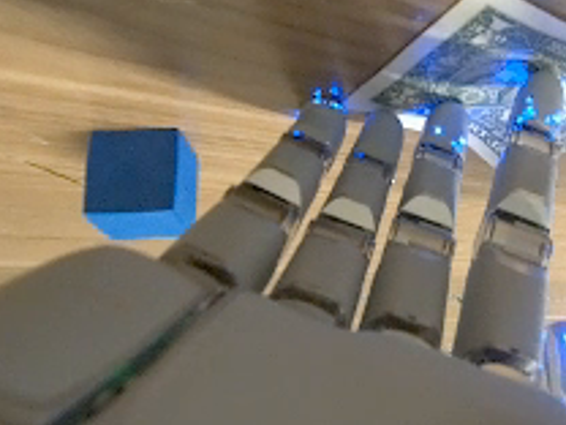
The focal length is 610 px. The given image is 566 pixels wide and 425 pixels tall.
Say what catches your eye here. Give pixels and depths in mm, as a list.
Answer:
- dollar bill (529, 61): 150 mm

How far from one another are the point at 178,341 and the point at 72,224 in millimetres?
213

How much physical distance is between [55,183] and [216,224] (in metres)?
0.147

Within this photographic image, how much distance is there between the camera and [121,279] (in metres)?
0.079

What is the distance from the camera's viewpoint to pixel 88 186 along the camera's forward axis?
195mm

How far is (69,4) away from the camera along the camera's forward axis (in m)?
0.147

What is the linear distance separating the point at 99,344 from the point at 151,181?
12.4 centimetres

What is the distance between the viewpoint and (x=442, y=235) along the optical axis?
11.6 cm

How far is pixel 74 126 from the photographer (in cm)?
19.8

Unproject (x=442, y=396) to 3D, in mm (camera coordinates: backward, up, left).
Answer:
(-67, -19, -18)

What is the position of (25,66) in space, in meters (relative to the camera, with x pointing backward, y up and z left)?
(-0.170, 0.033, 0.059)

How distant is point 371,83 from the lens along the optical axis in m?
0.168

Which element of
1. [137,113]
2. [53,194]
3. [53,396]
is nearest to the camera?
[53,396]

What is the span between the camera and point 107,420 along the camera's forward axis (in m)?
0.067

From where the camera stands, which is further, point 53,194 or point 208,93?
point 53,194

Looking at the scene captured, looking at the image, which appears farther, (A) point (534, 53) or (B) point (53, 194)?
(B) point (53, 194)

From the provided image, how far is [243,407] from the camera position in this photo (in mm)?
67

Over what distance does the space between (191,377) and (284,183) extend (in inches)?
2.08
